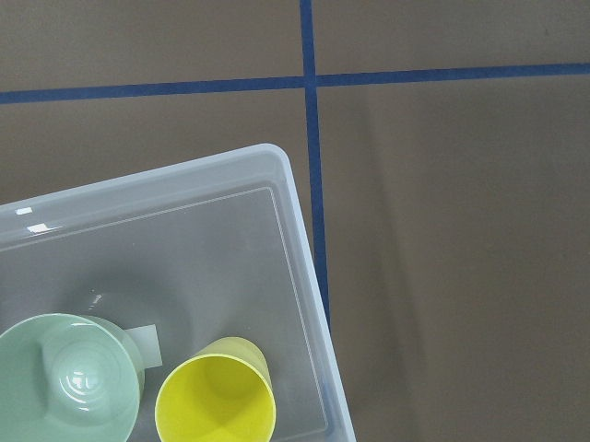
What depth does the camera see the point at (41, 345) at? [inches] ~13.4 in
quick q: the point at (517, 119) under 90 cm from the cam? Yes
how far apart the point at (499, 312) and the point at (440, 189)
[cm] ~11.5 cm
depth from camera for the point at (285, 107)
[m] ~0.358 m
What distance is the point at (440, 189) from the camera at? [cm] ~36.0 cm
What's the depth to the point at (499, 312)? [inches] ~14.2 in
